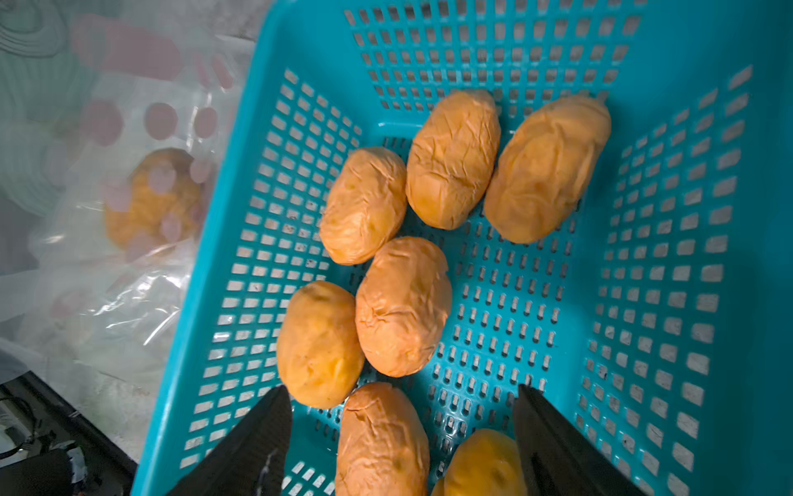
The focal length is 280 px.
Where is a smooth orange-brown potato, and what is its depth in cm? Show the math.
Location: (384, 445)
Edge pixels: (339, 439), (427, 439)
Size in pixels = 427 - 339 = 88 px
Physical size ≈ 5.8 cm
Depth = focal length × physical size / size in pixels = 280 × 5.8 / 88 = 18.5 cm
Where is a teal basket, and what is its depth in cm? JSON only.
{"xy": [632, 314], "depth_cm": 14.2}
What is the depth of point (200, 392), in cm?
18.0
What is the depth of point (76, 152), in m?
0.447
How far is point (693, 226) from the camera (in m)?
0.116
